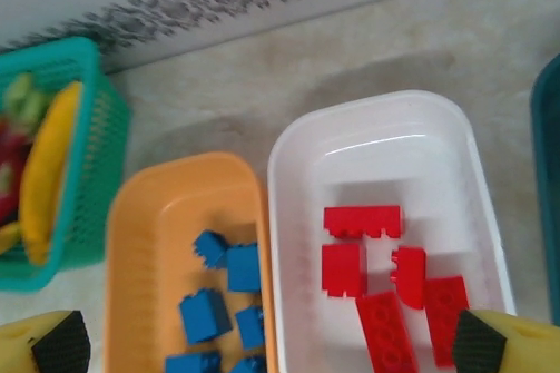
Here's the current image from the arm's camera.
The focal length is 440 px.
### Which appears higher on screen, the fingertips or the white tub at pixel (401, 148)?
the white tub at pixel (401, 148)

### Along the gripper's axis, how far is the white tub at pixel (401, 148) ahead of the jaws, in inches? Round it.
12 inches

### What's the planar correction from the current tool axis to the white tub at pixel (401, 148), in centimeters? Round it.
right 12 centimeters / down 8 centimeters

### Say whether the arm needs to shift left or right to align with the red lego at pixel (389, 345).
right

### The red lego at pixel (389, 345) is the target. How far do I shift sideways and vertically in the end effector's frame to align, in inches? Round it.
right 4 inches / down 8 inches

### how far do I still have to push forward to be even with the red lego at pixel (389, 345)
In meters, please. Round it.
0.17 meters

